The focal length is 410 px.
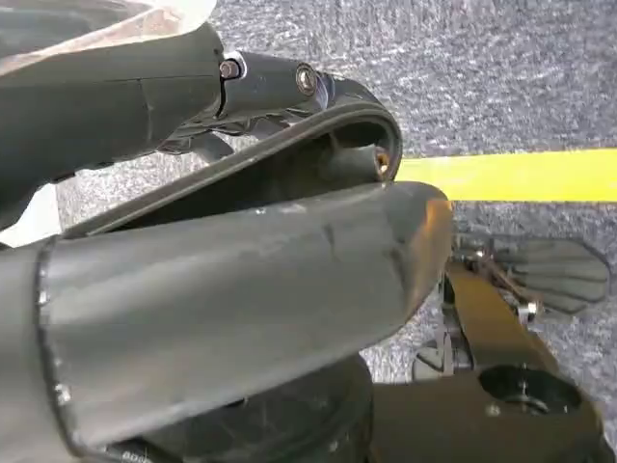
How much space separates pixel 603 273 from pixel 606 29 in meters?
0.307

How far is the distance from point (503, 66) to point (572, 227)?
0.242 m

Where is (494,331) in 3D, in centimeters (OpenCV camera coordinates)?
(14.7, 7.9, 33.7)

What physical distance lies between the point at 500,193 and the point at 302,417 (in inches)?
22.87

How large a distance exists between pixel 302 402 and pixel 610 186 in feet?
1.924

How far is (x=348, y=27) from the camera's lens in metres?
0.702

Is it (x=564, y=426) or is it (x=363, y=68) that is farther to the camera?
(x=363, y=68)

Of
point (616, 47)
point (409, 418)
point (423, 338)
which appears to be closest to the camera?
point (409, 418)

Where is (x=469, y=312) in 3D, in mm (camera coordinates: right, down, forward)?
(143, 72, 380)

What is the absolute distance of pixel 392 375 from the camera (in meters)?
0.777

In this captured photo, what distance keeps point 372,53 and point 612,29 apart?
31.5cm

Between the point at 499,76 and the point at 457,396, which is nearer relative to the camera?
the point at 457,396

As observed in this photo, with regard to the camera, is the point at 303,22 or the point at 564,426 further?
the point at 303,22

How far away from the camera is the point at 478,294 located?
42.7cm

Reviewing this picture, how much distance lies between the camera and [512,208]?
61.8 cm

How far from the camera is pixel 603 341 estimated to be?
23.08 inches

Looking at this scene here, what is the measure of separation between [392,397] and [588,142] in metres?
0.508

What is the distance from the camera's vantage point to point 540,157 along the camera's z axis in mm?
590

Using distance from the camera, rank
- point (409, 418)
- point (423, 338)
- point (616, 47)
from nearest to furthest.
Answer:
point (409, 418)
point (616, 47)
point (423, 338)

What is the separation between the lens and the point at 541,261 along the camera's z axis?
0.598 meters

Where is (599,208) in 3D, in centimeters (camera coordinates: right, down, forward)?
(38.1, -3.0, 56.5)

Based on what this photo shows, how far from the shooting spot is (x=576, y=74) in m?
0.554

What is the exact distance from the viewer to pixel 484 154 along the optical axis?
2.054 ft
